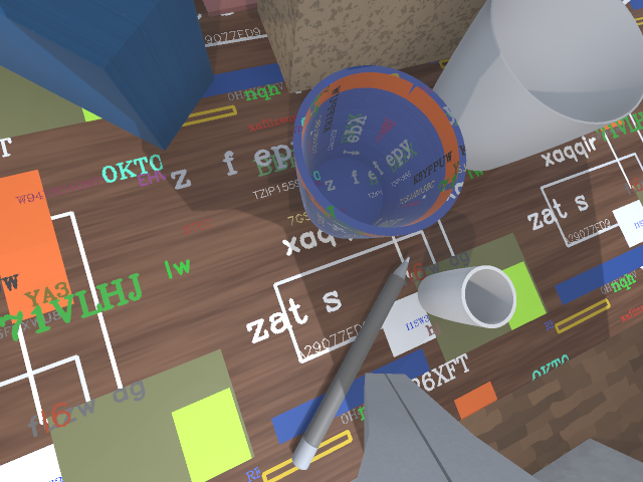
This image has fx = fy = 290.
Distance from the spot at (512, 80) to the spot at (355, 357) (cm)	17.0 centimetres
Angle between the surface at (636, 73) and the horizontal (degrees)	87°
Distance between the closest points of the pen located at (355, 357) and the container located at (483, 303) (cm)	1.3 centimetres
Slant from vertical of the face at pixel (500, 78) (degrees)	3°
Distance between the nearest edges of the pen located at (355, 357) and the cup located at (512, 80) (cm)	8.3 centimetres
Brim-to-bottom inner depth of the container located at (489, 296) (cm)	4.4 centimetres
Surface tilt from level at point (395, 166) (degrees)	80°
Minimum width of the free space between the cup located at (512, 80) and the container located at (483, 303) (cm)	7.7 centimetres
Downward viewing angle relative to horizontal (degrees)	76°
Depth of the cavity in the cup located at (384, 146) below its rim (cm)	6.8 centimetres
